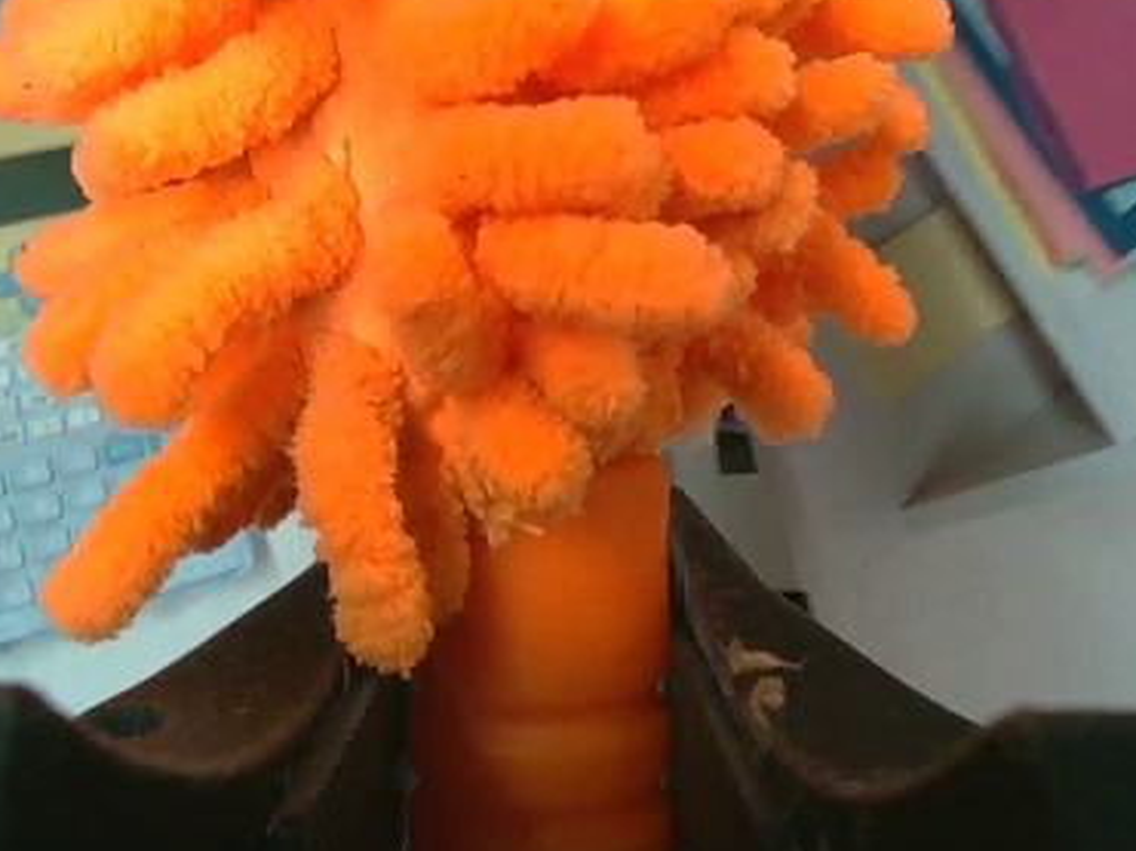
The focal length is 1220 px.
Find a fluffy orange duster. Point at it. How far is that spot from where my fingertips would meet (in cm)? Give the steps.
Where the fingertips would meet: pixel (545, 502), depth: about 14.9 cm
Fluffy orange duster: pixel (471, 26), depth: about 8.2 cm
Ahead = object depth - fingertip depth = 8.2 - 14.9 = -6.7 cm
Right of the fingertips: about -0.4 cm
Down from the fingertips: about -4.0 cm
Straight-line distance = sqrt(ahead^2 + right^2 + down^2) = sqrt((-6.7)^2 + (-0.4)^2 + (-4.0)^2) = 7.8 cm
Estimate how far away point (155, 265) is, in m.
0.092
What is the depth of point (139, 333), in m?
0.083
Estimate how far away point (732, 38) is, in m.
0.089
